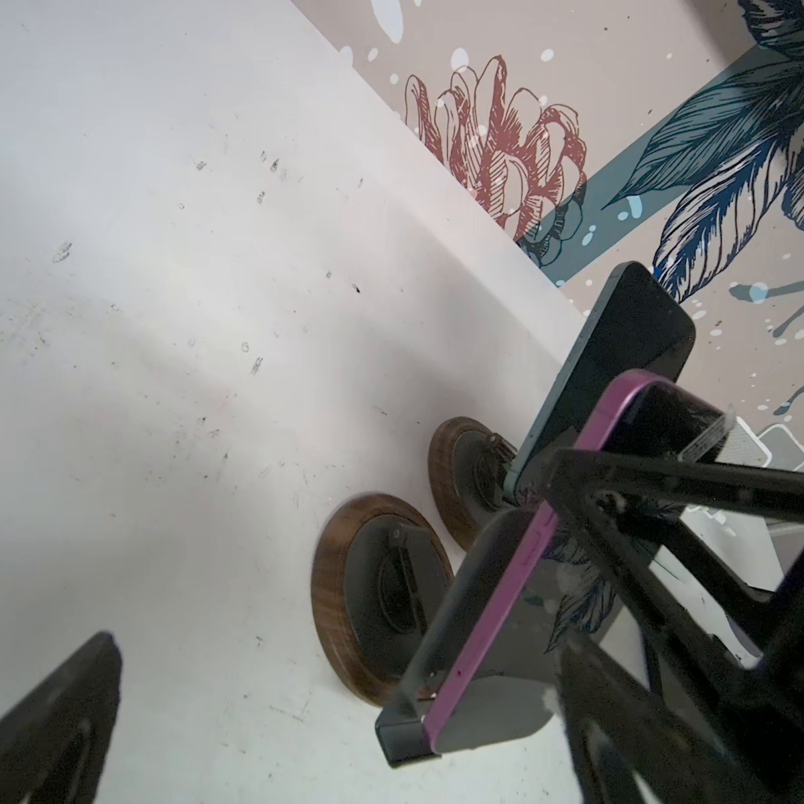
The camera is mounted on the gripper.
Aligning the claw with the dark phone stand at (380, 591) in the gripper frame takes 2.4 centimeters to the right and 9.1 centimeters down.
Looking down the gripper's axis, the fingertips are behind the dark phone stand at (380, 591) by 9.4 centimeters.
